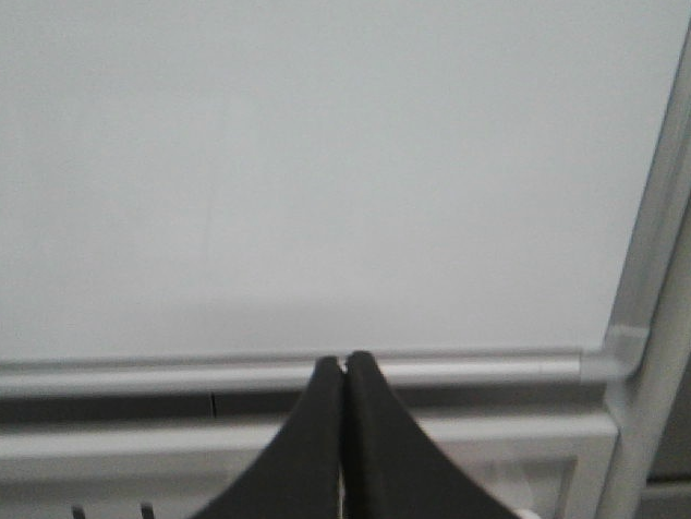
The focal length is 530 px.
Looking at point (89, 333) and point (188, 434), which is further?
point (188, 434)

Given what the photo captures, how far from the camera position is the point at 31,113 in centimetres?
20.8

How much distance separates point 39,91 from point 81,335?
113 millimetres

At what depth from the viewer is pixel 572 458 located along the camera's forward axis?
1.037 ft

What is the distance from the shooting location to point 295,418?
8.7cm

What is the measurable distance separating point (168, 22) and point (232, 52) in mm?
24

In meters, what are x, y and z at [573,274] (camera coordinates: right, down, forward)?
(0.109, 0.007, 0.256)

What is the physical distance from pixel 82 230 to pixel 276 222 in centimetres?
8.3

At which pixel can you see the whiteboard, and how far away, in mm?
[325,163], 222 mm

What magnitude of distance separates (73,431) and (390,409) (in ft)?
0.872

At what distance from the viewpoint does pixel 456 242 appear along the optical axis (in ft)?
0.801

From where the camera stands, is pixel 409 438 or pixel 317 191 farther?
pixel 317 191

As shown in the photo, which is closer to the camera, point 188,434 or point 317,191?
point 317,191

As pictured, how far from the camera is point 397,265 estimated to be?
0.815ft

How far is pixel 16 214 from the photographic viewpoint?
0.227m

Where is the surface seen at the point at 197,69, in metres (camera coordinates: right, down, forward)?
(-0.056, -0.072, 0.203)

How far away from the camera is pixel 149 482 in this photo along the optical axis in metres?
0.315

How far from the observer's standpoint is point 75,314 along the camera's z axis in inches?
9.89
